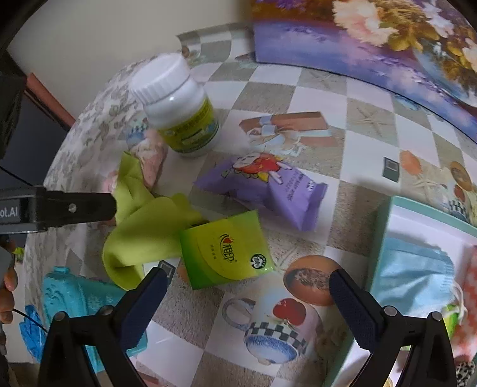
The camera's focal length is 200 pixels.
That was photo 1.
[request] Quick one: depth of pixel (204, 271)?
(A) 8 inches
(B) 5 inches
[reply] B
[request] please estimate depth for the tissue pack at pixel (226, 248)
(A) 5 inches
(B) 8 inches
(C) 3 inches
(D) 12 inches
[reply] A
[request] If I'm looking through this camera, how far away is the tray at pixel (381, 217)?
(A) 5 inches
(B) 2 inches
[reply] A
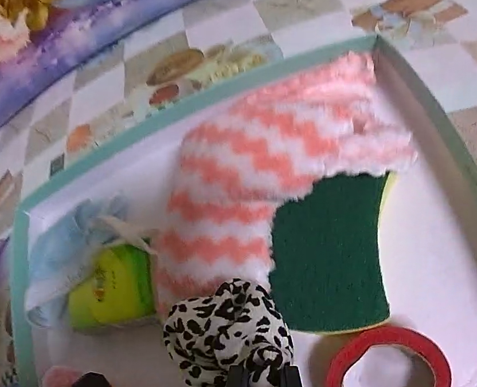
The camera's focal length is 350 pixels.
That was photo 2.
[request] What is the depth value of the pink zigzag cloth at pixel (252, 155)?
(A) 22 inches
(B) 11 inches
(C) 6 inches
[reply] C
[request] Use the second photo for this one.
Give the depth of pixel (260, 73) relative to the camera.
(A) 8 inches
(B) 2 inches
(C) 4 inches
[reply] A
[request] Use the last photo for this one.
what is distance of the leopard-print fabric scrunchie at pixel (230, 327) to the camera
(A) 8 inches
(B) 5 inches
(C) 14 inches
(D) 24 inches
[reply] B
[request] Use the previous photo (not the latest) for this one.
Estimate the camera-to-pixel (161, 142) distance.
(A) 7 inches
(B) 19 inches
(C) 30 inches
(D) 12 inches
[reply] A
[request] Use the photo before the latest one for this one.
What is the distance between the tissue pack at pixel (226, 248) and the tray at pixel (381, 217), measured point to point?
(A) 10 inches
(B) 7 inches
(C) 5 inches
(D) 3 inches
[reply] C
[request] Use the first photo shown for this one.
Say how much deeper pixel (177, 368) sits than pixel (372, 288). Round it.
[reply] 1 inch
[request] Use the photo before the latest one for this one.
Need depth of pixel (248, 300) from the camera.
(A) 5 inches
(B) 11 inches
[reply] A
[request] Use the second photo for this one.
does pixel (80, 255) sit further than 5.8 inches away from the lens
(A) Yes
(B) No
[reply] A
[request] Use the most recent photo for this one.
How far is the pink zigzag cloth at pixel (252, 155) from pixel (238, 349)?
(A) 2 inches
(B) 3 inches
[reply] B
